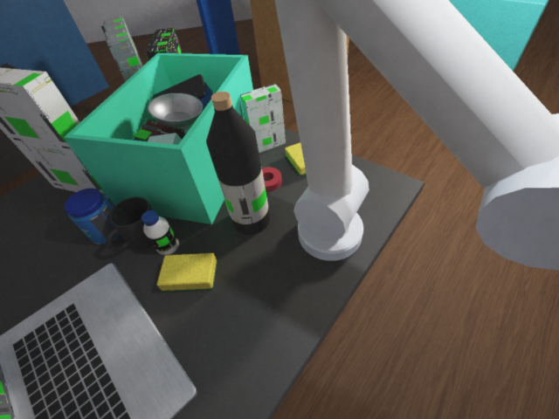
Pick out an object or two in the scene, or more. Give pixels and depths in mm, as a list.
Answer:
- bowl (175,109): 770 mm
- bottle (159,233): 619 mm
- box (265,116): 798 mm

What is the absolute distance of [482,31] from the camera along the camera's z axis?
6.482 feet

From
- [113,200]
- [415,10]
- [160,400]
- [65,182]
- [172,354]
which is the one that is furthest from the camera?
[65,182]

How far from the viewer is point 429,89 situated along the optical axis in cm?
28.1

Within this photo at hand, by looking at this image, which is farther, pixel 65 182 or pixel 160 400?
pixel 65 182

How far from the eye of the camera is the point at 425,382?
113.4 cm

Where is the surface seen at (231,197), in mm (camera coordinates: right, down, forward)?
(-93, -23, 600)

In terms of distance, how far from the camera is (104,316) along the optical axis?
0.579 m

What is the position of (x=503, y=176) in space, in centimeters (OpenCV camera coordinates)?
(20.5, -3.0, 28.1)

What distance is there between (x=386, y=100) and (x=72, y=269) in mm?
2321

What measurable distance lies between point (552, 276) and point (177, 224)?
1.592m

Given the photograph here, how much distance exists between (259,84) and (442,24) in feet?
8.597

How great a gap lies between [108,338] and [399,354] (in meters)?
1.066

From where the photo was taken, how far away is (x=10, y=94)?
600 millimetres

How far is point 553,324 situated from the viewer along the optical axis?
4.024 ft

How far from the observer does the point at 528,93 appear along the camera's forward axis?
0.268 m

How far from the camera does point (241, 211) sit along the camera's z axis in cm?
62.7

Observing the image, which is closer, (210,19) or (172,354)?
(172,354)
